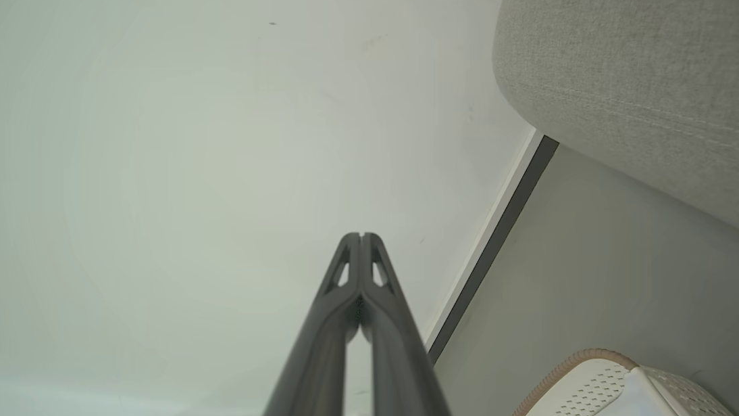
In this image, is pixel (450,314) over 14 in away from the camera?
yes
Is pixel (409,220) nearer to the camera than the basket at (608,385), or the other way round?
the basket at (608,385)
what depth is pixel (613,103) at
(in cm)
21.7 cm
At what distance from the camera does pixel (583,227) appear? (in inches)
23.5 in
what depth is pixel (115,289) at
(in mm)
718 mm
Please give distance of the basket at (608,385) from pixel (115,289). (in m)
0.931 m
